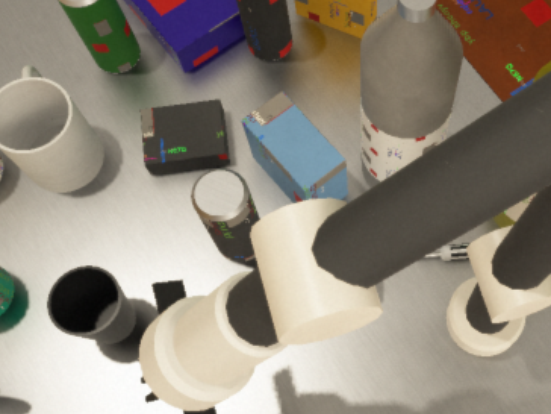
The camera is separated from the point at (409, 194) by 38 cm.
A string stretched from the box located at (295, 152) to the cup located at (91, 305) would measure 26 cm.
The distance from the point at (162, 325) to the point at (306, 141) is 30 cm.
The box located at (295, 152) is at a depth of 78 cm.
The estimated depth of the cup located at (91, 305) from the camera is 83 cm.
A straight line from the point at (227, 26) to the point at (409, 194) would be 58 cm long.
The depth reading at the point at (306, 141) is 79 cm.
